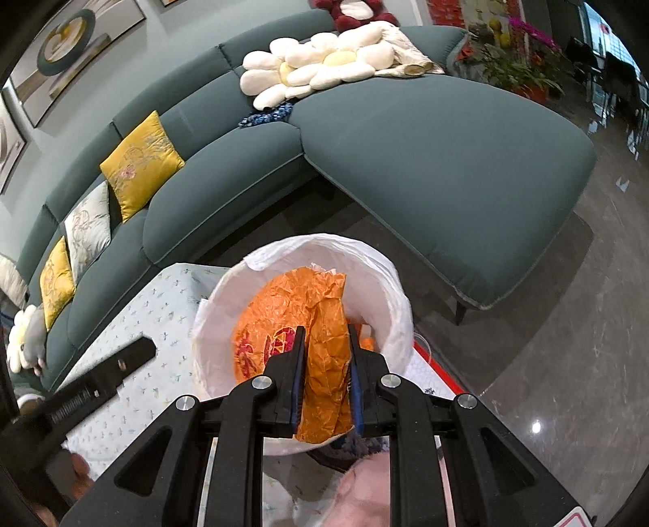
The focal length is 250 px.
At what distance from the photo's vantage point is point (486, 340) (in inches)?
22.43

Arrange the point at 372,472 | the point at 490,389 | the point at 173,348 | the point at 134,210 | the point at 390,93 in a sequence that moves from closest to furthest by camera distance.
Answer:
the point at 372,472, the point at 173,348, the point at 490,389, the point at 390,93, the point at 134,210

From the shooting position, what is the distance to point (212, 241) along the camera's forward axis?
0.849 m

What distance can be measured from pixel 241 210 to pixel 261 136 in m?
0.282

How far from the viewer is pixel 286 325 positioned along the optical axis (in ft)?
0.406

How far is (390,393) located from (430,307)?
0.678 metres

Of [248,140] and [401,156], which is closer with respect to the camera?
[401,156]

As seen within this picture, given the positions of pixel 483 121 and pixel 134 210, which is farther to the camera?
pixel 134 210

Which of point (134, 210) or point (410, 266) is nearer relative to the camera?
point (410, 266)

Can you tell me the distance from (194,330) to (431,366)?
0.400 meters

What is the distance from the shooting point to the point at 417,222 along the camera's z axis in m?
0.420

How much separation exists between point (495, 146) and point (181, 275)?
0.691 meters

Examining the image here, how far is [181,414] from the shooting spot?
57 mm

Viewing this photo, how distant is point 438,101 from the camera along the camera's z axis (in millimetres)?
535

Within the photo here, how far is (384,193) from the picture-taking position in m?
0.475

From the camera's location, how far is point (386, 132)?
524 mm

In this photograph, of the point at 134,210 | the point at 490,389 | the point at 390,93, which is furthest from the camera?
the point at 134,210

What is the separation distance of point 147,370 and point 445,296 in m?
0.752

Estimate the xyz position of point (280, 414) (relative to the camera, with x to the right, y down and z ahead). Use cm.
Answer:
(-1.4, 4.3, 6.7)

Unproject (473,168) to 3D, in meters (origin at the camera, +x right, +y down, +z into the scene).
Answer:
(0.284, -0.200, 0.394)

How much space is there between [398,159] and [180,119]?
112.5 centimetres

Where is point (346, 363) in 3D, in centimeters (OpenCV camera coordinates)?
(0.8, 3.7, 9.7)

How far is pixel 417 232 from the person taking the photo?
1.400 feet
